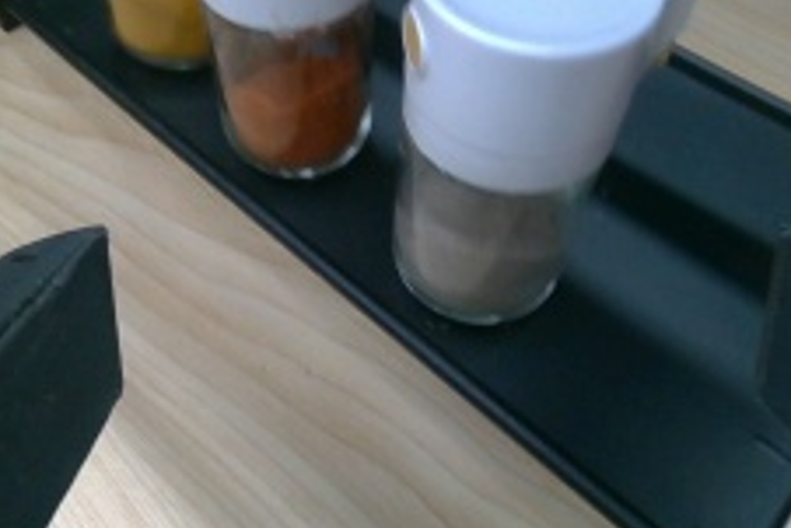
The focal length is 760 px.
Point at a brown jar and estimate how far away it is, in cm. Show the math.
Position in the image: (512, 117)
Edges: (403, 47), (610, 149)
Size in the image = √((610 - 403)² + (149 - 47)²) = 231 px
True size ≈ 5.9 cm
Depth = focal length · true size / size in the image = 760 · 5.9 / 231 = 19.4 cm
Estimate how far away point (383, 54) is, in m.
0.35
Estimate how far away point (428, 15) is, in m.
0.18
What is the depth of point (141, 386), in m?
0.27
